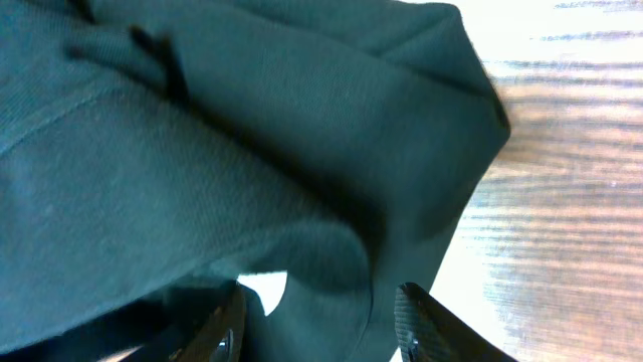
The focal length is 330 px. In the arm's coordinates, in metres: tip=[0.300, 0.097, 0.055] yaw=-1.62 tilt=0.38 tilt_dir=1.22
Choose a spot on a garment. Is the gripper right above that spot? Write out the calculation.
Garment: pixel (248, 136)
Where the gripper would land: (360, 228)
Gap right in the image ≈ -0.053 m
Gap up in the image ≈ 0.035 m
Image right, in the arm's axes = (cos(yaw), sin(yaw)) = (cos(-1.62), sin(-1.62)) = (-0.049, -0.999)
Image up, in the arm's axes = (-sin(yaw), cos(yaw)) = (0.999, -0.049)
Move = gap right × image right + gap up × image up = -0.053 × (-0.049, -0.999) + 0.035 × (0.999, -0.049) = (0.038, 0.051) m
Goal = tip + move = (0.300, 0.097) + (0.038, 0.051) = (0.338, 0.148) m
Distance to move = √(0.038² + 0.051²) = 0.064 m
Lined up (within 0.02 m)? 0.064 ≥ 0.02, so no
